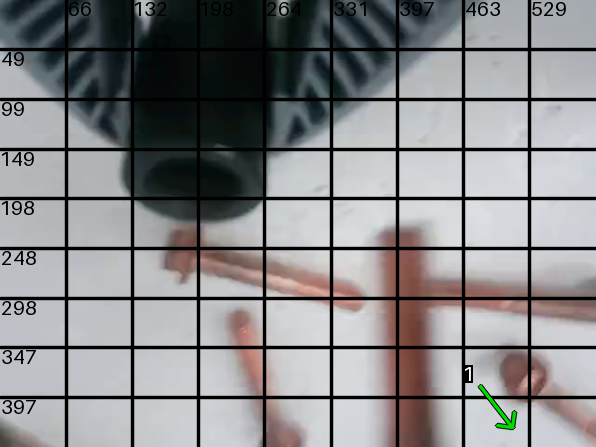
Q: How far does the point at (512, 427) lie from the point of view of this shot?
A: 19.0 centimeters
